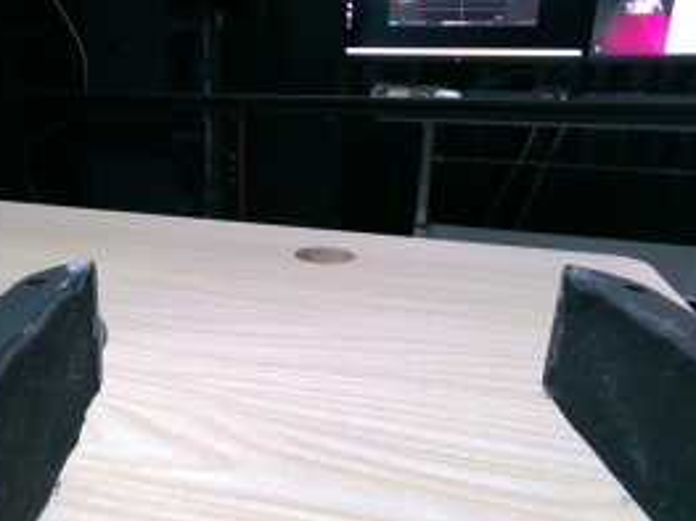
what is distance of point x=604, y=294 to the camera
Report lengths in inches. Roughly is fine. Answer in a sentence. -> Along the camera's viewing axis, point x=604, y=294 is 3 inches out.
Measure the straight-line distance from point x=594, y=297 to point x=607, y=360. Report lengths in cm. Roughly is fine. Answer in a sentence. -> distance from point x=594, y=297 to point x=607, y=360 is roughly 1 centimeter
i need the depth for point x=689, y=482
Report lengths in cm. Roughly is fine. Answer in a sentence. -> The z-distance from the camera to point x=689, y=482 is 7 centimeters.
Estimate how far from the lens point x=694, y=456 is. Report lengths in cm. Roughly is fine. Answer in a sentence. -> Along the camera's viewing axis, point x=694, y=456 is 7 centimeters out.
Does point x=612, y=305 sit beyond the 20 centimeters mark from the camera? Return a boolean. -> false
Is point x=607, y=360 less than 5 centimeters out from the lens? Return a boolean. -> false
